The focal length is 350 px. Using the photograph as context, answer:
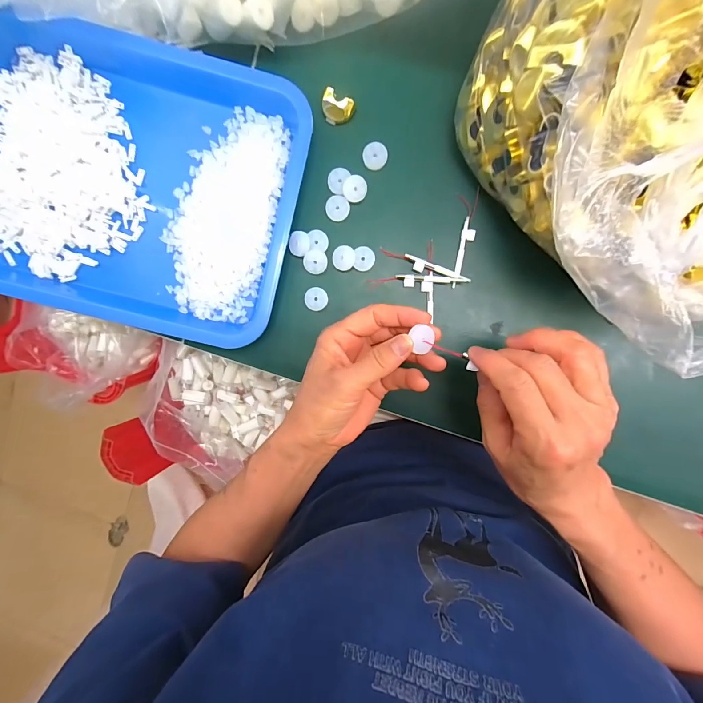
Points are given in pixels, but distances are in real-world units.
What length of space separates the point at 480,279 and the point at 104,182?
0.33 meters

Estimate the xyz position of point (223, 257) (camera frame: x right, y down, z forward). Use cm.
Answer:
(-11.4, -8.4, 31.0)

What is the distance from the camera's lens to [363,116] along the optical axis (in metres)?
0.31

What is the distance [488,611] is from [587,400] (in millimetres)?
133

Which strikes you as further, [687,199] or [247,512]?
[247,512]

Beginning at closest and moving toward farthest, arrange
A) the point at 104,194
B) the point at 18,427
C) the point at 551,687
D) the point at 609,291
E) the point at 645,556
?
the point at 551,687 < the point at 609,291 < the point at 645,556 < the point at 104,194 < the point at 18,427

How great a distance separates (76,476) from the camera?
4.504 feet

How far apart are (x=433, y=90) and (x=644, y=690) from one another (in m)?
0.41

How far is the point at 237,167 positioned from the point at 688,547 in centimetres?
137.3

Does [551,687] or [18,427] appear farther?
[18,427]

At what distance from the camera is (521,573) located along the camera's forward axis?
22.0 cm

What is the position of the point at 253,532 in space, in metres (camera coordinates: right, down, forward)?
(-0.083, 0.153, 0.289)

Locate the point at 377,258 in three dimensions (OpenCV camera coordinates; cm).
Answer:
(2.3, -8.3, 31.2)

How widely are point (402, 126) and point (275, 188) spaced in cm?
12.1

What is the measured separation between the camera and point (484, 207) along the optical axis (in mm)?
304

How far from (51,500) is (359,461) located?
1580mm

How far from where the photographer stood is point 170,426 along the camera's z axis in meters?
0.59

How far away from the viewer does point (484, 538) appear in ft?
0.85

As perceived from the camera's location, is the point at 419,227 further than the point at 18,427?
No

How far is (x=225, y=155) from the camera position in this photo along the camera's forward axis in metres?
0.30

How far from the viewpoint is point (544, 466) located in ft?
0.67

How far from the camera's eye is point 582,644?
0.18 metres

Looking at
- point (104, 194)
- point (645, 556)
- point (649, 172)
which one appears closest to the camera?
point (649, 172)
